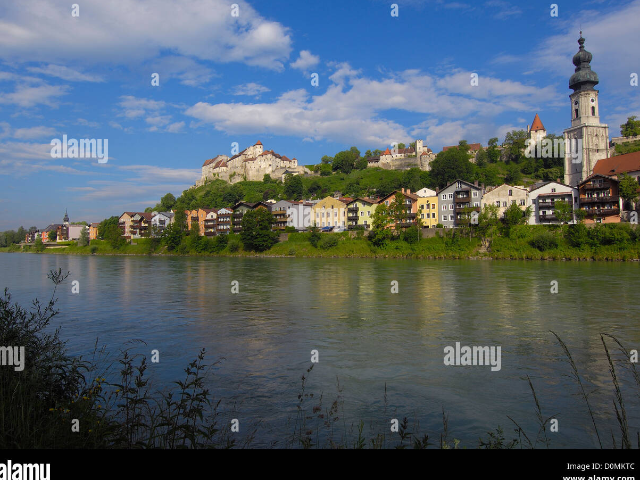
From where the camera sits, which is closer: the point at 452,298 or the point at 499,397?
the point at 499,397

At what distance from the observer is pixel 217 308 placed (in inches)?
846

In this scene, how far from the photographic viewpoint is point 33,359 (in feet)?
23.7

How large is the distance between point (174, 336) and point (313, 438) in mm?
9768

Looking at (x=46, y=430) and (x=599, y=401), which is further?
(x=599, y=401)

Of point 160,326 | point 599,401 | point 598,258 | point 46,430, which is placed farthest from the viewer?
point 598,258

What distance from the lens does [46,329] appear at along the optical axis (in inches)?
650

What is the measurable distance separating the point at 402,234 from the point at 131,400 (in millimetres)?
70005

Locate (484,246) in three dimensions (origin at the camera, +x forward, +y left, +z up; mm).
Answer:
(65408, -25657, -1061)

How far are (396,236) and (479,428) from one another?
67639 millimetres

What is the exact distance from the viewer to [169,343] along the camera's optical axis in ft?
46.8

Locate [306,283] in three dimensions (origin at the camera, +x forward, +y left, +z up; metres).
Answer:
(33.15, 1.11, -3.46)

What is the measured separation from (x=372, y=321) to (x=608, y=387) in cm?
928

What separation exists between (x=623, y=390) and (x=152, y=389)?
435 inches

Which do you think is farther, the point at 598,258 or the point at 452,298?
the point at 598,258

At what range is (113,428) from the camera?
5557 millimetres

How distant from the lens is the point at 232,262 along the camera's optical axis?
6295 cm

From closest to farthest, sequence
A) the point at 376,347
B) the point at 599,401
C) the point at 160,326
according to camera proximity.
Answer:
the point at 599,401 → the point at 376,347 → the point at 160,326

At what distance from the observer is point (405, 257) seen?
6707 centimetres

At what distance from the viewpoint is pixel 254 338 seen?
15.0 metres

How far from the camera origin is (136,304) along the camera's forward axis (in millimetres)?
23045

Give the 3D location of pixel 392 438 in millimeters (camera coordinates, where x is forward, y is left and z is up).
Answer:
(7227, -1255, -3454)
